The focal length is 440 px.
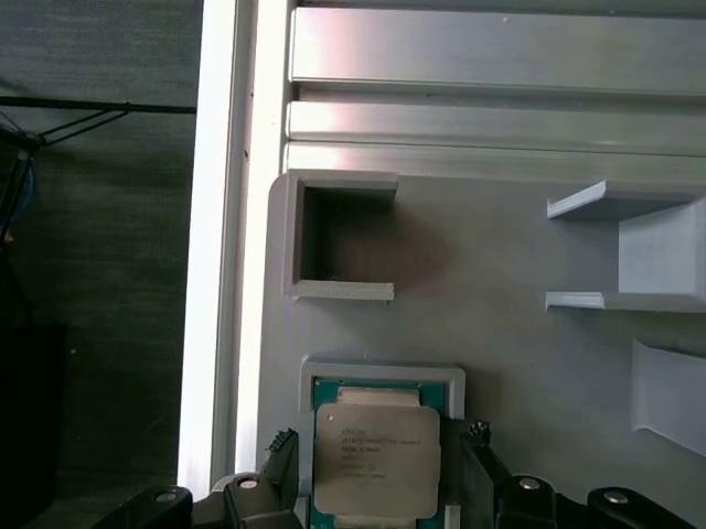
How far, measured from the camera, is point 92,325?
102.2 centimetres

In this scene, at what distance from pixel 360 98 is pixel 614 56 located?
105 millimetres

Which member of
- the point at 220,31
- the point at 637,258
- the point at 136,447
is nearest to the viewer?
the point at 637,258

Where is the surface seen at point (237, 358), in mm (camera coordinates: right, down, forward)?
(-46, 36, 176)

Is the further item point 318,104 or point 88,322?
point 88,322

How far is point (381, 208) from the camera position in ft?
0.544

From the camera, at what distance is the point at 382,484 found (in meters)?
0.148

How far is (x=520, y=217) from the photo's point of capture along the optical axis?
0.549ft

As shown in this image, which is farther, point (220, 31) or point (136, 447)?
point (136, 447)

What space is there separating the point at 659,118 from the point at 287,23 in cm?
15.7

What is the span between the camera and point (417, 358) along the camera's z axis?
16.6 centimetres

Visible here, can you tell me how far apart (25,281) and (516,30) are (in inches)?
47.58

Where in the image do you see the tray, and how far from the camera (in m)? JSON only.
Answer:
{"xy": [496, 332], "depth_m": 0.166}

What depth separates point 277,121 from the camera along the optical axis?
0.179 metres

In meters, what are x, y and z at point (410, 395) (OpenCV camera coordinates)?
(0.021, 0.044, 0.154)

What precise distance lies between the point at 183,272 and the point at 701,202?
3.348 ft

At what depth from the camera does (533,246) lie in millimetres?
167

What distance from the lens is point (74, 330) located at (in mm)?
1023

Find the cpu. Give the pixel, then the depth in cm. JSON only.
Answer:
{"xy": [377, 456], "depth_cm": 14.9}
